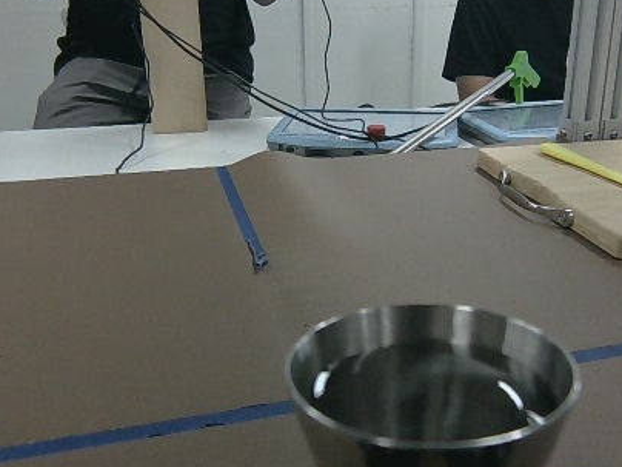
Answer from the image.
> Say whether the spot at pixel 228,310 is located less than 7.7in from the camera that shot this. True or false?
false
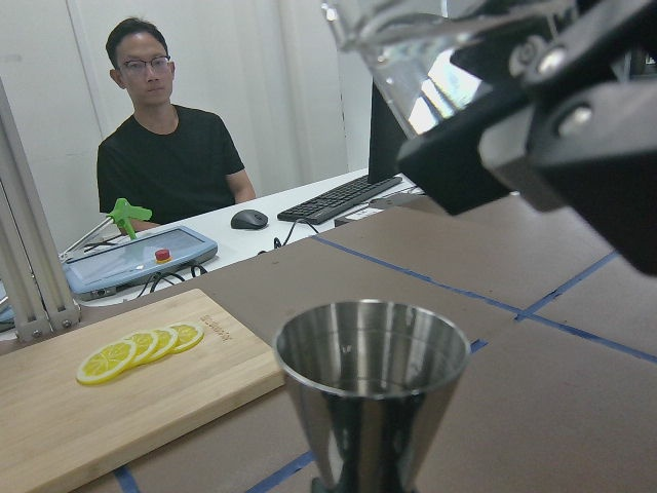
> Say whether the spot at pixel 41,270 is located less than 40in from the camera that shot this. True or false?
true
